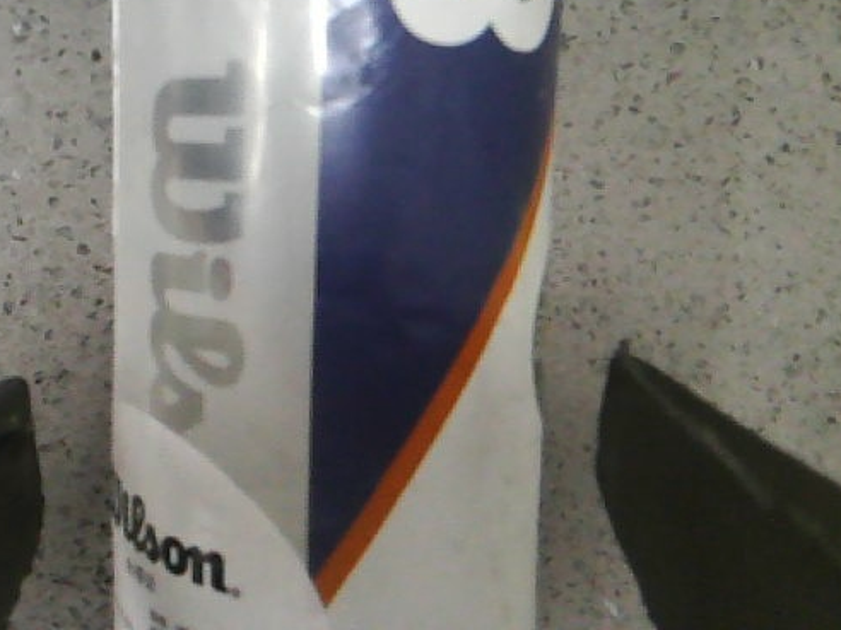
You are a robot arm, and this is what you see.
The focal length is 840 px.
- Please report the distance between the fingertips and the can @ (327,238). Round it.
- approx 3 cm
